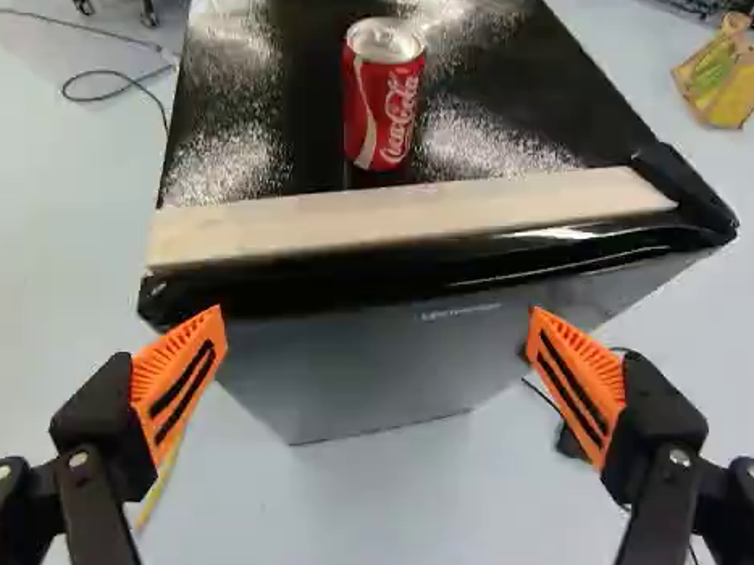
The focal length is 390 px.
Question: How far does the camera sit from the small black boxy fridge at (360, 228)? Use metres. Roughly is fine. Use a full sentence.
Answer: The camera is separated from the small black boxy fridge at (360, 228) by 0.30m.

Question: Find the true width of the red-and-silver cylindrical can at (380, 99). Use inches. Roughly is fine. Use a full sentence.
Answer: Side to side, the width of the red-and-silver cylindrical can at (380, 99) is about 2in.

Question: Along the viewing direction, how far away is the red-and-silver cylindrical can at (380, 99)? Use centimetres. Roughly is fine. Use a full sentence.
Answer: Along the camera's viewing axis, the red-and-silver cylindrical can at (380, 99) is 27cm out.

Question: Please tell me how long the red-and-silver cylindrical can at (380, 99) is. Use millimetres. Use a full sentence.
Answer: Along its longest axis, the red-and-silver cylindrical can at (380, 99) measures 115mm.

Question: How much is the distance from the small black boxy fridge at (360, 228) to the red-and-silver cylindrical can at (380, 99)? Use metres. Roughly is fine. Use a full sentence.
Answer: Measured point to point, the small black boxy fridge at (360, 228) and the red-and-silver cylindrical can at (380, 99) are 0.10m apart.

